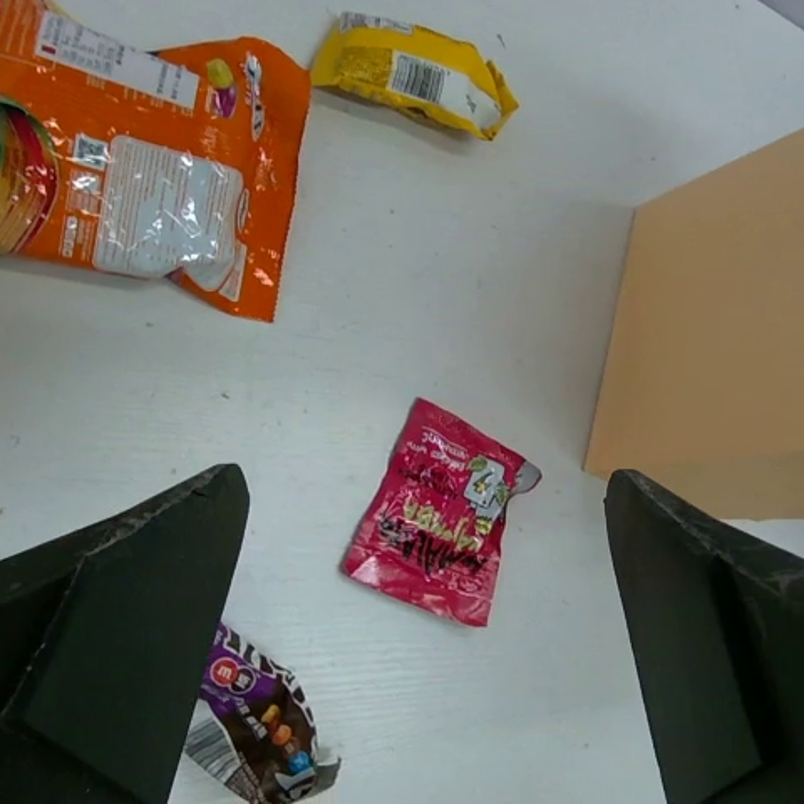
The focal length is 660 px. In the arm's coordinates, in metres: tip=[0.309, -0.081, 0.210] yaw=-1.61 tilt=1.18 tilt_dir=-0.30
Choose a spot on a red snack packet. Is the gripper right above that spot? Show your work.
Red snack packet: at (427, 545)
Going straight down, the gripper lands at: (218, 520)
Error right in the image: about 0.108 m
Error up in the image: about -0.010 m
Image right, in the arm's axes = (cos(yaw), sin(yaw)) = (cos(-1.61), sin(-1.61)) = (-0.039, -0.999)
Image up, in the arm's axes = (-sin(yaw), cos(yaw)) = (0.999, -0.039)
Move = error right * image right + error up * image up = 0.108 * (-0.039, -0.999) + (-0.010) * (0.999, -0.039) = (-0.014, -0.108) m
Target = tip + move = (0.309, -0.081) + (-0.014, -0.108) = (0.295, -0.189) m
Distance to move = sqrt((-0.014)^2 + (-0.108)^2) = 0.109 m
Lined up (within 0.02 m)? 0.109 >= 0.02, so no
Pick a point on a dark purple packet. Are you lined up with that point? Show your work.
Dark purple packet: at (252, 736)
Going straight down, the gripper lands at: (218, 520)
Error right in the image: about 0.017 m
Error up in the image: about -0.093 m
Image right, in the arm's axes = (cos(yaw), sin(yaw)) = (cos(-1.61), sin(-1.61)) = (-0.039, -0.999)
Image up, in the arm's axes = (-sin(yaw), cos(yaw)) = (0.999, -0.039)
Move = error right * image right + error up * image up = 0.017 * (-0.039, -0.999) + (-0.093) * (0.999, -0.039) = (-0.094, -0.013) m
Target = tip + move = (0.309, -0.081) + (-0.094, -0.013) = (0.215, -0.094) m
Distance to move = sqrt((-0.094)^2 + (-0.013)^2) = 0.095 m
Lined up (within 0.02 m)? 0.095 >= 0.02, so no
